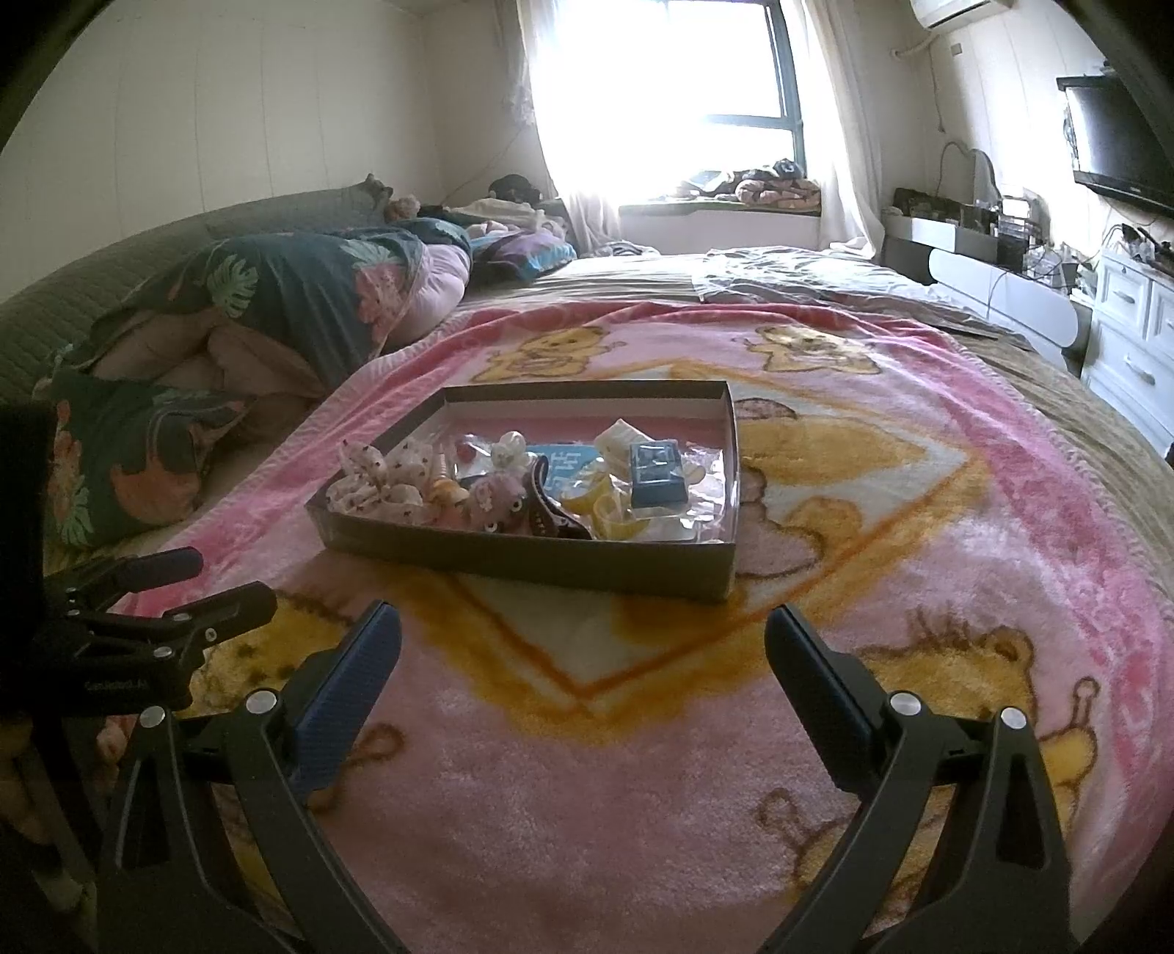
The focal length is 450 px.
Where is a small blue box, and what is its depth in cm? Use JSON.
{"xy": [657, 473], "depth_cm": 24.5}
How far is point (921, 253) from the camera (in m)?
1.68
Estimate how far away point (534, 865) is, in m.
0.12
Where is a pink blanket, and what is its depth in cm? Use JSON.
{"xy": [916, 514], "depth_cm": 25.9}
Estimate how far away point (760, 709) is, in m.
0.17
